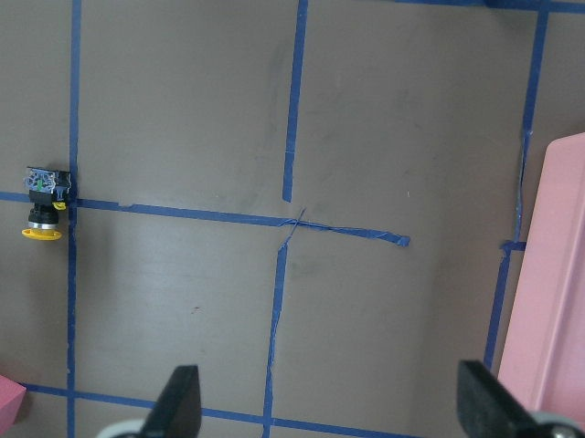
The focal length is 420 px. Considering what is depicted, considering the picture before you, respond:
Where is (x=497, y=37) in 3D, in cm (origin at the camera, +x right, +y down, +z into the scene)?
(20.1, -18.0, 41.6)

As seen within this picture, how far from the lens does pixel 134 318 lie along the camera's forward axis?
494mm

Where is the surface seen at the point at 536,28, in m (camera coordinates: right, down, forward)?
(0.237, -0.188, 0.412)

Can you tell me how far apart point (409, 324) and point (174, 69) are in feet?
1.226

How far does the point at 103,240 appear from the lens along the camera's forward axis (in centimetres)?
48.4

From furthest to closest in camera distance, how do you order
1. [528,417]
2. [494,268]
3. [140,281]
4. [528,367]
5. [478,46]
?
[140,281] > [494,268] > [478,46] > [528,367] > [528,417]

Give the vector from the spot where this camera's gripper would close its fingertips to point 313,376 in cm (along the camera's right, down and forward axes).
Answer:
(1.0, 12.0, 32.4)

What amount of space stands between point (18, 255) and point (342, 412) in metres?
0.420

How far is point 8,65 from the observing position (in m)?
0.465

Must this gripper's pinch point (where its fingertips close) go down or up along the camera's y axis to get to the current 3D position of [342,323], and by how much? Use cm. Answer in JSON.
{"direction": "down", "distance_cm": 5.7}

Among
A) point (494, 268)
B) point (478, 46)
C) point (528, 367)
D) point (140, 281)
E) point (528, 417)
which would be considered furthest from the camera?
point (140, 281)

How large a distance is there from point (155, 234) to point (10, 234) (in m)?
0.177

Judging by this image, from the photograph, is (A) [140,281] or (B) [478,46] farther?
(A) [140,281]

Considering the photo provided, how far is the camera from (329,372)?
1.580 ft

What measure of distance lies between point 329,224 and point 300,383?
0.616ft

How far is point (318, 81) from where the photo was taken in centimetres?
43.8

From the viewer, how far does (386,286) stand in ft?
1.516

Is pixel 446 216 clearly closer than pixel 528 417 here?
No

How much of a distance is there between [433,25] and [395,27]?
3.7 centimetres

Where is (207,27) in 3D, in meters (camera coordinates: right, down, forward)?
(-0.090, -0.201, 0.440)

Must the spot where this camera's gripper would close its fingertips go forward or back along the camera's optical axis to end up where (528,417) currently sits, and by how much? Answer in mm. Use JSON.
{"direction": "back", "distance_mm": 49}

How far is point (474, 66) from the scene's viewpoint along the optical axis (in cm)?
42.2

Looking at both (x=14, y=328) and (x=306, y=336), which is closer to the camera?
(x=306, y=336)

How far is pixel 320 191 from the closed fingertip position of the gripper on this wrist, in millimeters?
307

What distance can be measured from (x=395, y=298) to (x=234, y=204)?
203mm

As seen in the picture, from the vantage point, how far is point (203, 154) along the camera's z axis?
18.09 inches

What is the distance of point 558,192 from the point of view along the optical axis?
38.7 centimetres
